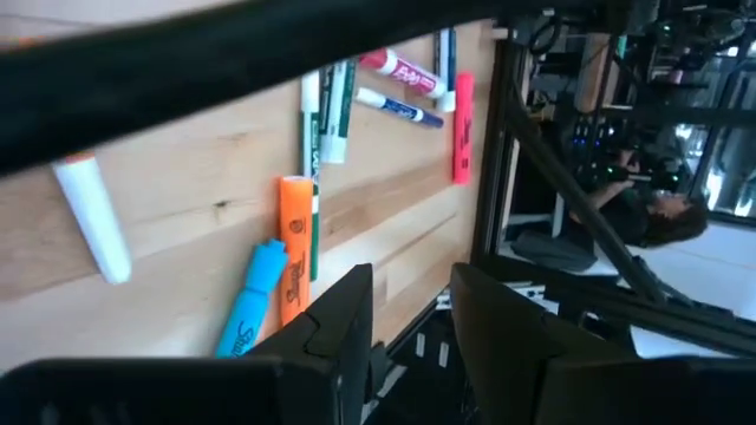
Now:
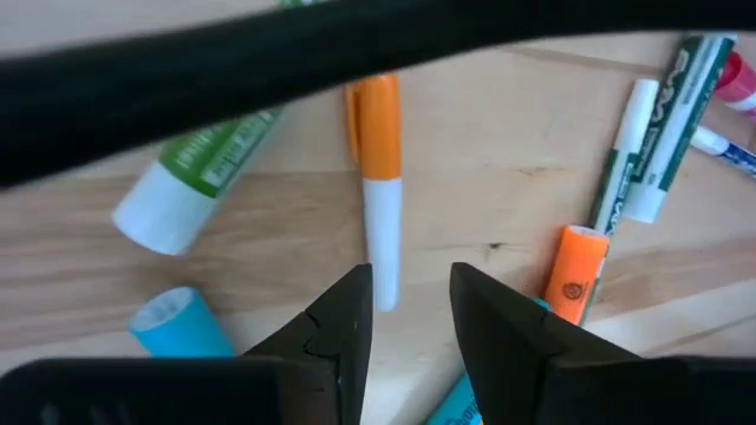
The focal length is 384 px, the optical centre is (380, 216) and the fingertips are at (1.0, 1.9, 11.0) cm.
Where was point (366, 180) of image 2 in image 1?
[56, 167]
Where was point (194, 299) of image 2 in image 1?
out of view
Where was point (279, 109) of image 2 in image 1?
out of view
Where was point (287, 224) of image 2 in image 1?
out of view
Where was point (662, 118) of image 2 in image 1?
[329, 84]
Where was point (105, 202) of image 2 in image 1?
out of view
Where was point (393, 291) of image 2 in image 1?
[124, 263]
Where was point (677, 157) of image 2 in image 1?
[345, 111]
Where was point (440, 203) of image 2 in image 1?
[151, 177]
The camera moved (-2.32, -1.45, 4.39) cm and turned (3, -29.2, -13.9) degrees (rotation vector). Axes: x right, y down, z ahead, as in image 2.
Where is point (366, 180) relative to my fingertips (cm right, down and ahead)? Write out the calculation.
Match in image 1: (56, 167)
Lens distortion: too large to triangulate
Depth by eye ≈ 11.8 cm
Right of the camera = (x − centre x) × depth / focal length = (366 − 380) × 11.8 / 384 = -0.4 cm
Down from the camera = (y − centre y) × depth / focal length = (180 − 216) × 11.8 / 384 = -1.1 cm
Offset = (right, down, depth) − fingertips = (-0.4, -1.1, 11.8) − (1.0, 1.9, 11.0) = (-1.4, -3.0, 0.8) cm
If I closed now, would that point be between the fingertips? no
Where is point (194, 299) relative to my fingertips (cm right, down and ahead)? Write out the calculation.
Match in image 1: out of view, so can't triangulate
Depth by eye ≈ 10.6 cm
Right of the camera = (x − centre x) × depth / focal length = (194 − 380) × 10.6 / 384 = -5.1 cm
Down from the camera = (y − centre y) × depth / focal length = (299 − 216) × 10.6 / 384 = 2.3 cm
Offset = (right, down, depth) − fingertips = (-5.1, 2.3, 10.6) − (1.0, 1.9, 11.0) = (-6.1, 0.4, -0.4) cm
If I closed now, would that point be between the fingertips? no
